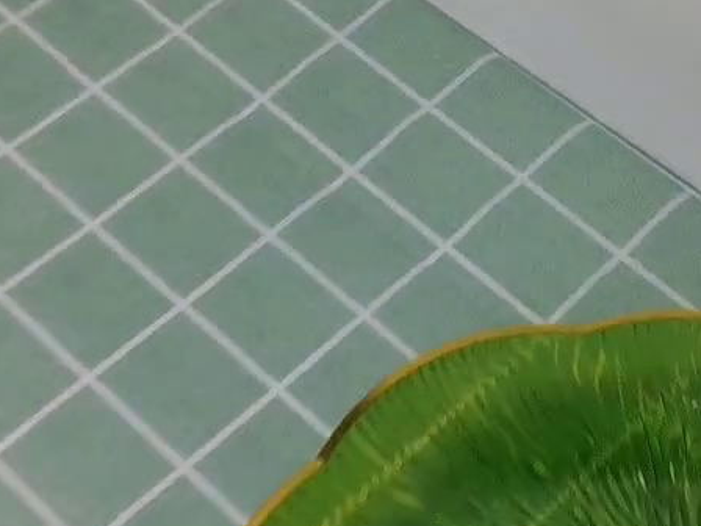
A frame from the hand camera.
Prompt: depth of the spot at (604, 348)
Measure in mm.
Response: Estimated at 437 mm.

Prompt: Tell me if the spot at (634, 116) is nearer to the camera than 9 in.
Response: No.

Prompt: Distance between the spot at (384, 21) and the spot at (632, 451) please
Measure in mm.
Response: ~198 mm

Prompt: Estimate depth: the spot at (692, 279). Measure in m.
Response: The depth is 0.475 m.

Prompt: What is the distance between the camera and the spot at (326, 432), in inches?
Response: Its depth is about 17.6 in.

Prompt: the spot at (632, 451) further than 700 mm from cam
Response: No.

